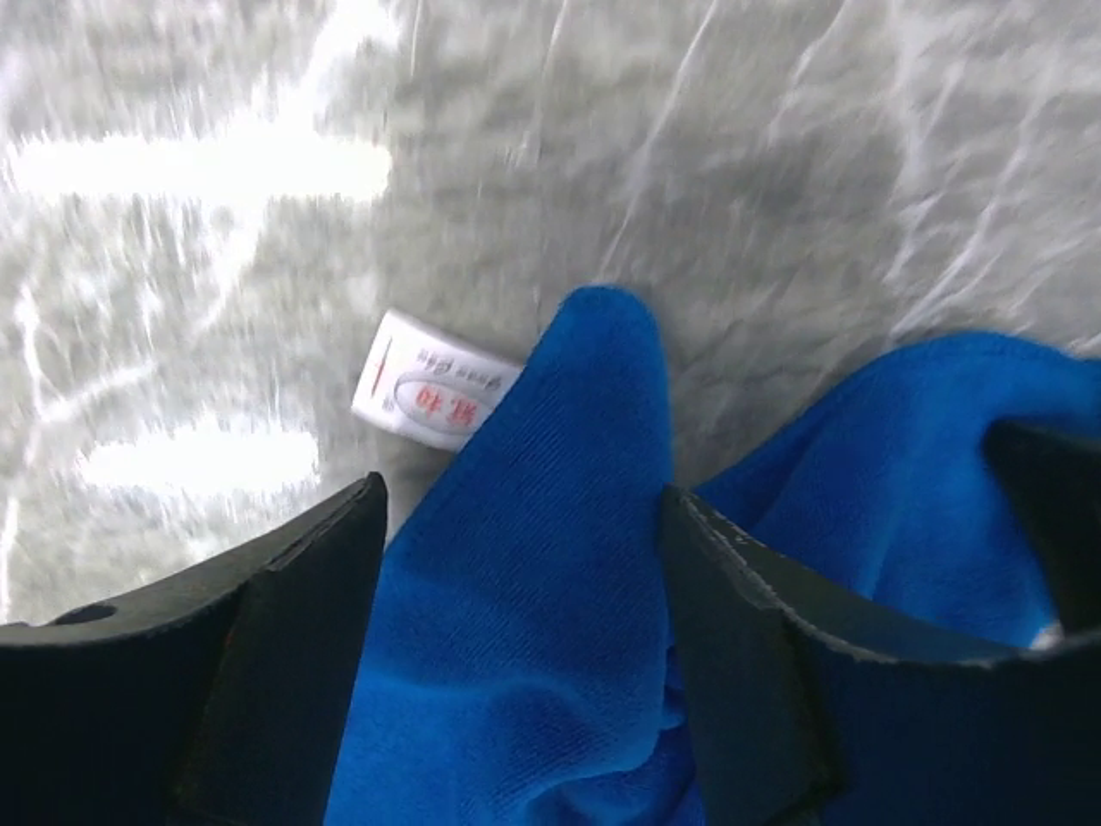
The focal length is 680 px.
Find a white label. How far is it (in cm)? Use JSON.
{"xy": [430, 388], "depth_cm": 15.9}
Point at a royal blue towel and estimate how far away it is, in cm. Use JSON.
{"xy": [518, 697], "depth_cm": 15.8}
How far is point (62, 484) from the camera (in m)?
0.15
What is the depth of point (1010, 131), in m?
0.16
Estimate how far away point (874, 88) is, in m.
0.15
